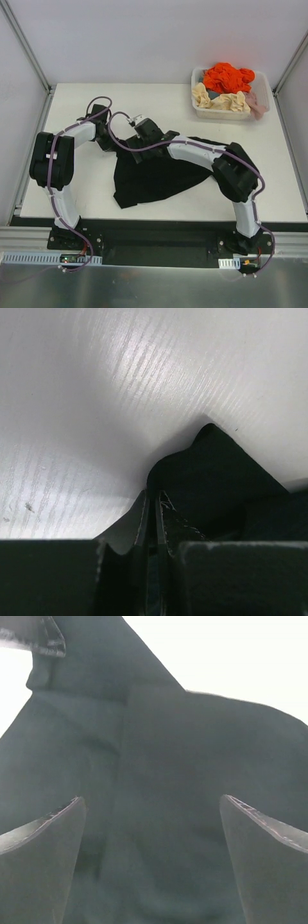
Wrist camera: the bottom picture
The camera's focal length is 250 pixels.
Prompt: Tell me the sideways distance I'd have to cover to line up with the dark cloth near (167, 757). Measure in millimetres. Digits only. Count right as positive.
Response: 12

Prompt: I need the approach-axis distance from the fingertips to the dark cloth near (167, 757). Measure in millimetres. Digits only.
Response: 61

